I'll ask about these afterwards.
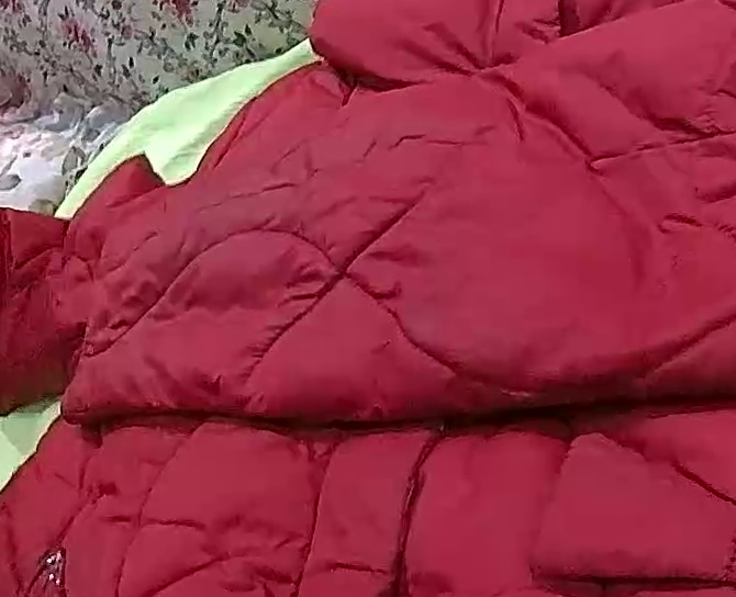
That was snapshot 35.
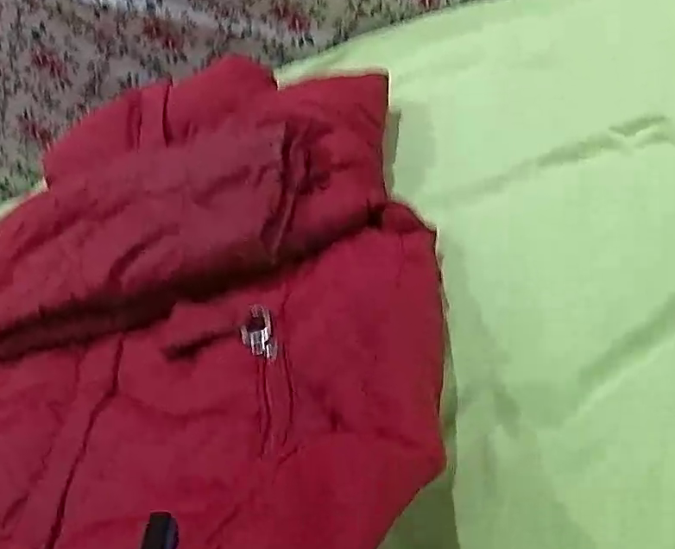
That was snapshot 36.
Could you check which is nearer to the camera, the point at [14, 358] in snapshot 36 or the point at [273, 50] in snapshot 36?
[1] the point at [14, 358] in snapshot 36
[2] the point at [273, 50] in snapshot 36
[1]
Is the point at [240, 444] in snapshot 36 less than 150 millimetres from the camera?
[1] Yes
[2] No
[2]
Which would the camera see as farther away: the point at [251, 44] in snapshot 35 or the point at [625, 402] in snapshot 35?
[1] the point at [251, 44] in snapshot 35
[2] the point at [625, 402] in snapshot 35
[1]
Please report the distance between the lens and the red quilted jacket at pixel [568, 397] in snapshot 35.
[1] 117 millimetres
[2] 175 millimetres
[2]
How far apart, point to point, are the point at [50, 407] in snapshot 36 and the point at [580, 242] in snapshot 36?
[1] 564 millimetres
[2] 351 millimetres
[2]
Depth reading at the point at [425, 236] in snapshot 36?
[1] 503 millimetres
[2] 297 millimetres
[2]
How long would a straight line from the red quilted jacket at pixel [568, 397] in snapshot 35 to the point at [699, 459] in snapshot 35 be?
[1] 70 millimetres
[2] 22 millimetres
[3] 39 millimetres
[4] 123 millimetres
[3]
